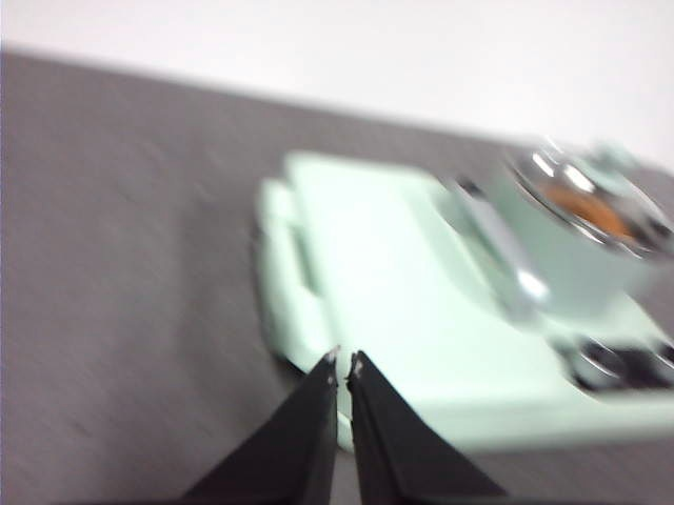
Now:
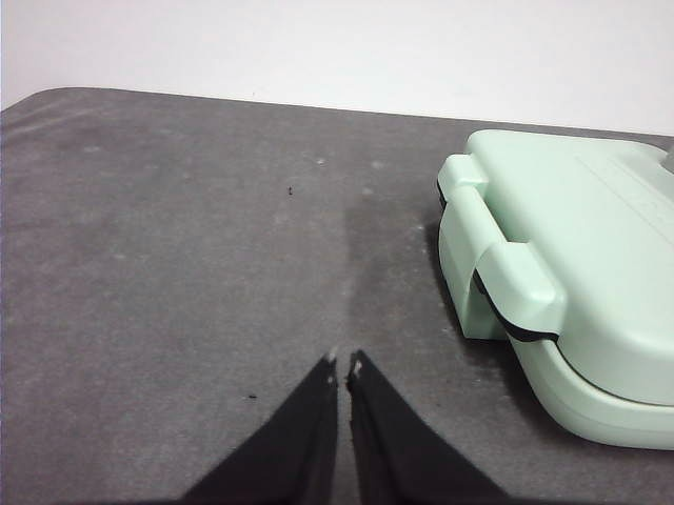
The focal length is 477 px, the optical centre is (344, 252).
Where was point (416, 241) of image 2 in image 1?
[243, 250]
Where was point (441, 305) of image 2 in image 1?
[257, 318]
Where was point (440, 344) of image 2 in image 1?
[251, 357]
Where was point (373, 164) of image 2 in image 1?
[211, 157]
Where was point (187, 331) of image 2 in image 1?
[12, 361]
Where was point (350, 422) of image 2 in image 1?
[165, 438]
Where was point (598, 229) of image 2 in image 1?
[367, 280]
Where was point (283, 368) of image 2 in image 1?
[107, 393]
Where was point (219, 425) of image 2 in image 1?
[46, 453]
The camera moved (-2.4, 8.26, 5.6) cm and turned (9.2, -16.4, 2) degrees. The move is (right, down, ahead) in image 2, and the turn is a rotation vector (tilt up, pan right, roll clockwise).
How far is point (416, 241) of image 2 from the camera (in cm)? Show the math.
In image 1: (243, 250)
Lens distortion: small
Corrected for the turn = (243, 250) rotated by (-9.2, 16.4, -2) degrees = (382, 328)
Shift in y = 328 - 241 = 87 px
Pixels from centre = 328 - 252 = 76 px
Depth = (focal length * move down - pixels from centre * move ahead) / shift = (477 * 8.26 - 76 * 5.6) / 87 = (3940.02 - 425.6) / 87 = 3514.42 / 87 = 40.4 cm
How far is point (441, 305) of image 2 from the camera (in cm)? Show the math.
In image 1: (257, 318)
Lens distortion: small
Corrected for the turn = (257, 318) rotated by (-9.2, 16.4, -2) degrees = (398, 399)
Shift in y = 399 - 305 = 94 px
Pixels from centre = 399 - 252 = 147 px
Depth = (focal length * move down - pixels from centre * move ahead) / shift = (477 * 8.26 - 147 * 5.6) / 94 = (3940.02 - 823.2) / 94 = 3116.82 / 94 = 33.2 cm
